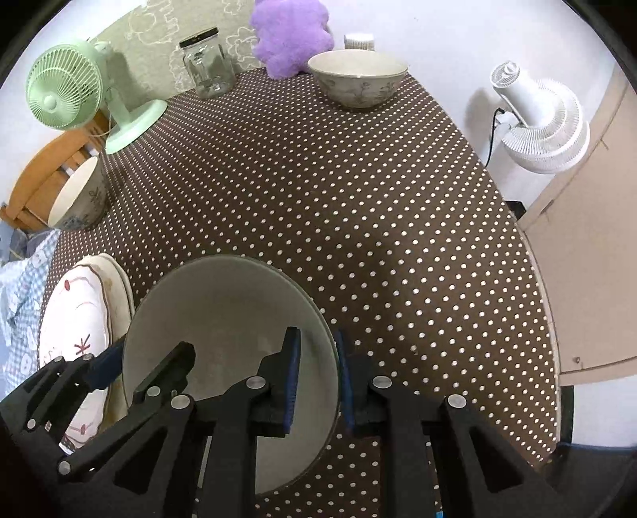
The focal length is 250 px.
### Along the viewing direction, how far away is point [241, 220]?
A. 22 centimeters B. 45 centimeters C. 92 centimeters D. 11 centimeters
A.

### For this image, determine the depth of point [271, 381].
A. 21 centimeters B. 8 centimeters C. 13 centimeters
B.

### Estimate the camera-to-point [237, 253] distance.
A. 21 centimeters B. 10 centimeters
A.

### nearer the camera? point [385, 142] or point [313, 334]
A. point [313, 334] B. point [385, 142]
A.

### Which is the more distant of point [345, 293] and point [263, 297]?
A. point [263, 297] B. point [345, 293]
B.

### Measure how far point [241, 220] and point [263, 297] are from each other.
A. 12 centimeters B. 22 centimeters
A.

